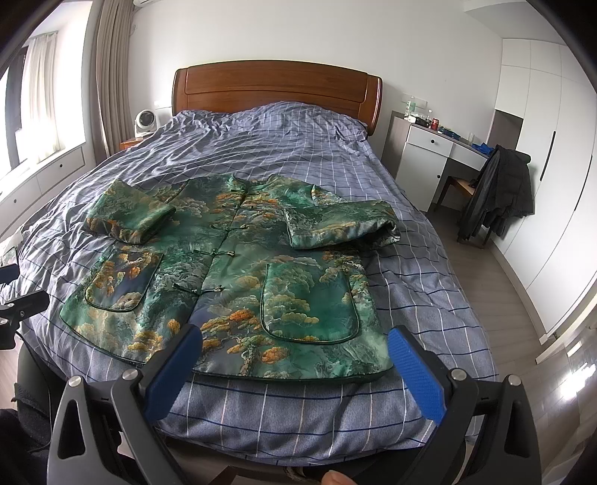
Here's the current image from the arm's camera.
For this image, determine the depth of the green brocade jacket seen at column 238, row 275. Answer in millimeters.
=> 340 millimeters.
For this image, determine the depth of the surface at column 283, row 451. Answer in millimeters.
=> 214 millimeters.
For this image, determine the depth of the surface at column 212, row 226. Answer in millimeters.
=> 465 millimeters.
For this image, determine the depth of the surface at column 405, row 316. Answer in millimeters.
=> 351 millimeters.
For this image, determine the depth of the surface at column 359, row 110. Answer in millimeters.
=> 1574 millimeters.
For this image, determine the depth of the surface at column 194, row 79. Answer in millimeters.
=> 1421 millimeters.
